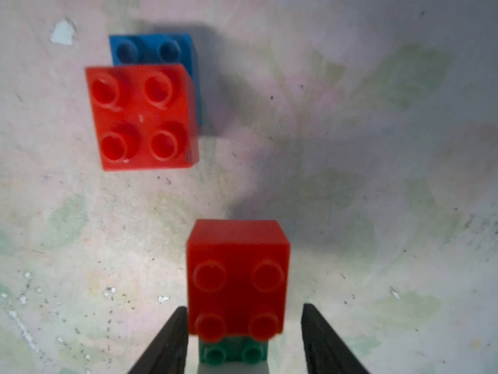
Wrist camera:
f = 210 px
Q1. Compute the displacement from the fingertips to the green brick at [236, 348] in the end-effector frame. Answer in centimetres. Use a full sentence.
A1. The TCP reaches the green brick at [236, 348] after a tool-frame translation of 0.2 cm left, 0.8 cm down and 1.1 cm back.

Q2. Is the blue brick at [155, 48] less than 5 cm from where the fingers end? True or false?
A2. false

